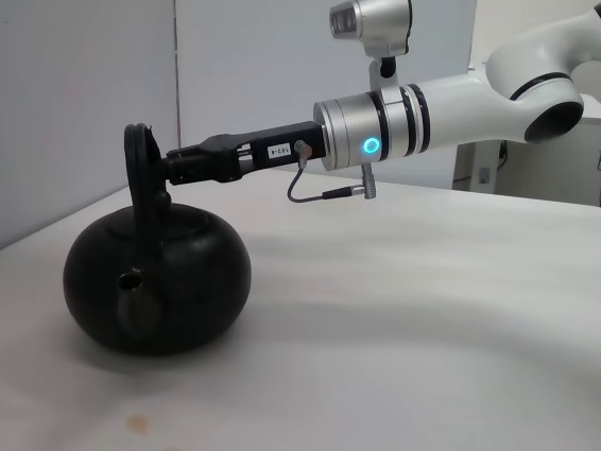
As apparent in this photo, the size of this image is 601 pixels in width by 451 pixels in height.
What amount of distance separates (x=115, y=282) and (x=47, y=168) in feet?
1.04

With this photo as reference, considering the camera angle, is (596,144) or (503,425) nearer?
(503,425)

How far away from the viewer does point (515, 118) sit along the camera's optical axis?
0.50 m

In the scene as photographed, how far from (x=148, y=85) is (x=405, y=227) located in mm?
391

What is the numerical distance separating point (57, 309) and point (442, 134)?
0.33 meters

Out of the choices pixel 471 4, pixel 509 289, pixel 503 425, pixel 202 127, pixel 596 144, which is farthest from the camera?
pixel 596 144

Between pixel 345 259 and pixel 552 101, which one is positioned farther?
pixel 345 259

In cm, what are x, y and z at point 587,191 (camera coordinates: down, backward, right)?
(-12.9, -248.6, 109.1)

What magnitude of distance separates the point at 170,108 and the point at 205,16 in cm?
13.6

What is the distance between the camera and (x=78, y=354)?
1.514 feet

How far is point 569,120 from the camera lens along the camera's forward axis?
1.645ft

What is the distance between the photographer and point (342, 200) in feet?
2.70

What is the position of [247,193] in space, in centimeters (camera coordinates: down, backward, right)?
(-4.1, -83.6, -6.8)

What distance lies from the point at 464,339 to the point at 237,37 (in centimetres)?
56.7

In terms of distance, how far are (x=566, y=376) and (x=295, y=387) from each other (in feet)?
0.63

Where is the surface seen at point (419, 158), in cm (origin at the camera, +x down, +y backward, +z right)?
(-9.2, -89.4, 16.5)

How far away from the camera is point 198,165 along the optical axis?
47.5 cm

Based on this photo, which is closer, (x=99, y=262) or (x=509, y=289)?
(x=99, y=262)

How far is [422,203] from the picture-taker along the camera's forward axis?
0.82 meters

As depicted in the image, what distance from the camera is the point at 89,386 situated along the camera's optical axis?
0.43 m

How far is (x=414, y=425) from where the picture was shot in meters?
0.40

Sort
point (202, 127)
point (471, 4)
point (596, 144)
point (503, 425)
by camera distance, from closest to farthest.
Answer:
point (503, 425) → point (471, 4) → point (202, 127) → point (596, 144)

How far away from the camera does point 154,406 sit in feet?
1.34
